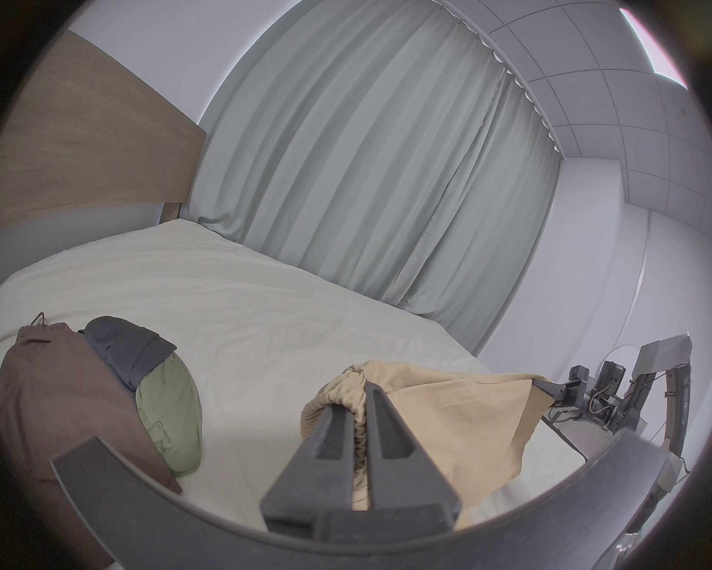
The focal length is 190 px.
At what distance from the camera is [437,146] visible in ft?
3.422

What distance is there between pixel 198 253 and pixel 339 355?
24.51 inches

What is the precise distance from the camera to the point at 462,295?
1526 mm

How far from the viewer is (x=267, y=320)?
0.483 m

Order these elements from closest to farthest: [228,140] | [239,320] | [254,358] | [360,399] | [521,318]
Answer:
1. [360,399]
2. [254,358]
3. [239,320]
4. [228,140]
5. [521,318]

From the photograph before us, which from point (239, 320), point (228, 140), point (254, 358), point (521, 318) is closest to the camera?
point (254, 358)

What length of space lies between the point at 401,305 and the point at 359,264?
469 mm

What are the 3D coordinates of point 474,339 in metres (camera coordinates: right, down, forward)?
(1.220, 0.558, 1.759)

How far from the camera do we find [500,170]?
1.176 m

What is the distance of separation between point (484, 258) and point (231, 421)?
1.820 m

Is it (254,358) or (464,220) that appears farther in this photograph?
(464,220)

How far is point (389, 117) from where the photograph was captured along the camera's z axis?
903 millimetres

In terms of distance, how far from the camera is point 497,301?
1655 millimetres

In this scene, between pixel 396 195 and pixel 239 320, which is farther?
pixel 396 195

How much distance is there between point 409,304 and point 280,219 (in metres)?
1.056

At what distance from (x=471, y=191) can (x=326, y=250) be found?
1.130 m

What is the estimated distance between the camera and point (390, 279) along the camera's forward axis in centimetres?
133.2

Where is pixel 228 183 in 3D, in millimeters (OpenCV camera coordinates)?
(-654, -524, 808)

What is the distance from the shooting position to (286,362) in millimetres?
383

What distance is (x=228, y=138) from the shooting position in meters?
0.699

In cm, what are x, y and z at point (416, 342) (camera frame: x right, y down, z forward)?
(29.4, 27.4, 88.9)

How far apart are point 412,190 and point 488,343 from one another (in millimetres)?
1744

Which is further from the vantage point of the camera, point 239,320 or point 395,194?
point 395,194
